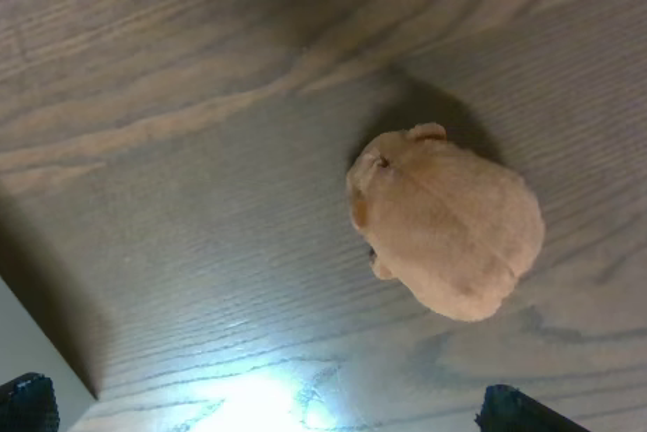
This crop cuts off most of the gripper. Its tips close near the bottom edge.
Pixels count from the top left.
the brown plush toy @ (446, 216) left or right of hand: Right
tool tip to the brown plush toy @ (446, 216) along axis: 137 mm
